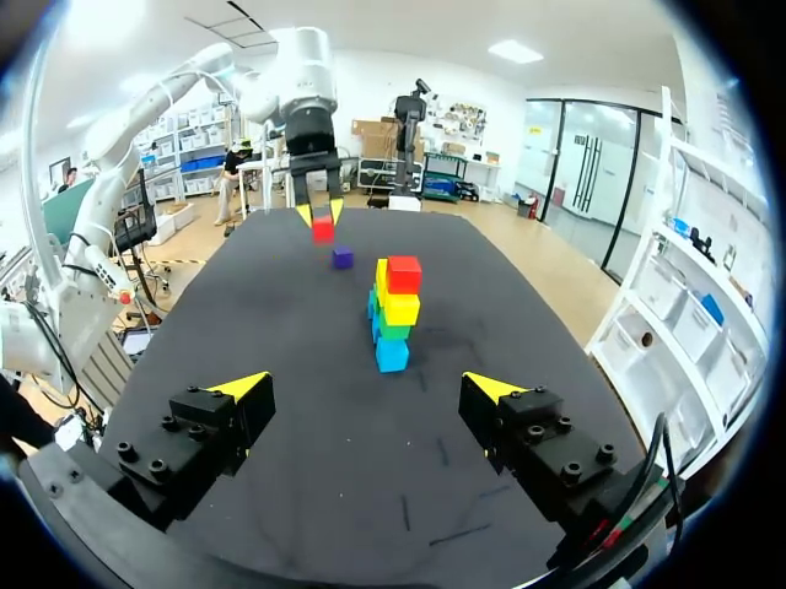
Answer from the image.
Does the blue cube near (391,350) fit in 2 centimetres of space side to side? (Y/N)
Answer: N.
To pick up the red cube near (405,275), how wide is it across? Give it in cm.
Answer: 3.3 centimetres.
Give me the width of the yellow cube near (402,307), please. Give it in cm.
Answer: 3.7 centimetres.
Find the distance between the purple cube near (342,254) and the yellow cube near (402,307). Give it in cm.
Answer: 23.2 centimetres.
